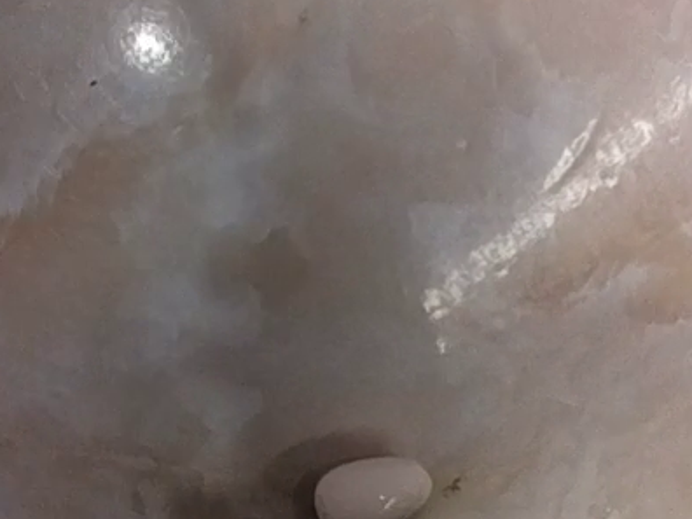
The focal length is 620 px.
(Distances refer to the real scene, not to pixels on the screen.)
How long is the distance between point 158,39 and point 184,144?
1.5 cm

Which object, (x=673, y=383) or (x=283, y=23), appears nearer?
(x=283, y=23)

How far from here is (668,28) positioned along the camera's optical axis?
0.087m

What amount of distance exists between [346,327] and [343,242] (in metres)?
0.013

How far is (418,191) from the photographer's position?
8.9cm

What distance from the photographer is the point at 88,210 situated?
0.084 meters

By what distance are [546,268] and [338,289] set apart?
3.3 centimetres

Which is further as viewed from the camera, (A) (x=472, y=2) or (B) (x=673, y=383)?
(B) (x=673, y=383)

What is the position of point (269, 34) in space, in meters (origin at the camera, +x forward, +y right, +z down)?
(0.081, -0.010, -0.031)

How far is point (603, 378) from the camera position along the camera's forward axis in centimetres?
10.1

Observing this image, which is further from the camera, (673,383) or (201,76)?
(673,383)

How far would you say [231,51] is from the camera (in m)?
0.081

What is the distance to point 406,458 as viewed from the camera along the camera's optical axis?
0.101 m

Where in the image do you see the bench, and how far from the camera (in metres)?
(311, 180), 0.087 metres

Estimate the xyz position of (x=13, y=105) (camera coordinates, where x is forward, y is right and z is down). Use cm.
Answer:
(7.9, -4.8, -2.2)

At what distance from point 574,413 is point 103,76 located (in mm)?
94

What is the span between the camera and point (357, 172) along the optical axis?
8.7 cm

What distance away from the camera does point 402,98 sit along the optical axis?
85mm
